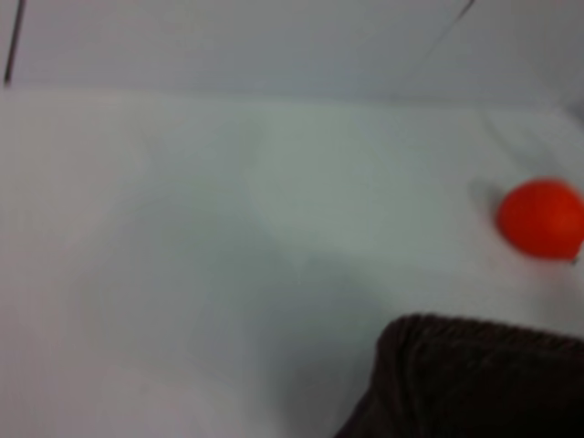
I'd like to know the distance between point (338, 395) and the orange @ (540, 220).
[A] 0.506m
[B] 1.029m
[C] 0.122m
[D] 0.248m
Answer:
[D]
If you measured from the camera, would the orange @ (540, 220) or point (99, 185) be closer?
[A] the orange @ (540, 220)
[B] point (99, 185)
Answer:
[B]
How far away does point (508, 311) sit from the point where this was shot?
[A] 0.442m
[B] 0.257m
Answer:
[A]
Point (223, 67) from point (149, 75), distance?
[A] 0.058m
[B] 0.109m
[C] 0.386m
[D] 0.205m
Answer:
[A]
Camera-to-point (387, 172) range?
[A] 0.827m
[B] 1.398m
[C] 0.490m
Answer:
[C]
